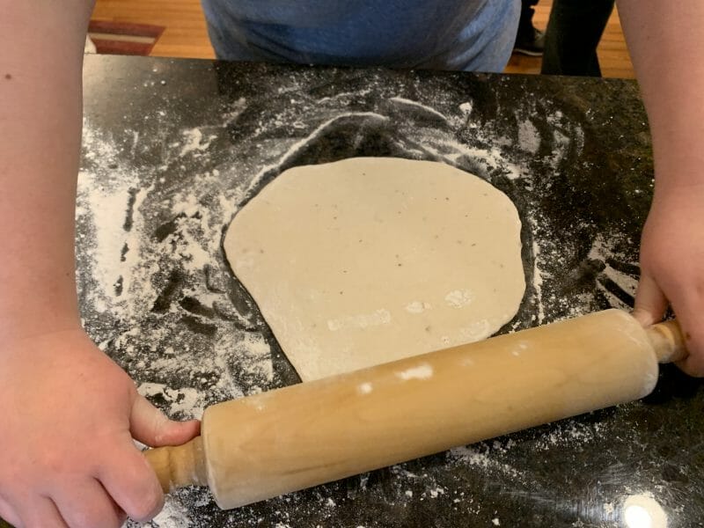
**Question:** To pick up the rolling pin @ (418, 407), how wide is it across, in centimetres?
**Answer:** About 5.0 centimetres

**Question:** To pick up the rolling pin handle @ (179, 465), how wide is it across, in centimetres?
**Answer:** About 2.9 centimetres

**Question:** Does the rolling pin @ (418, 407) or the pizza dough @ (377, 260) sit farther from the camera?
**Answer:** The pizza dough

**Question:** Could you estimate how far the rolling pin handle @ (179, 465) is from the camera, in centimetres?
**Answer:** About 48.2 centimetres

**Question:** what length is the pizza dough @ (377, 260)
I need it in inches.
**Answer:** About 7.6 inches

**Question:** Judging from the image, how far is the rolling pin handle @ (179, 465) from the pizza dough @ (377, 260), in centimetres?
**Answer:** About 19.6 centimetres

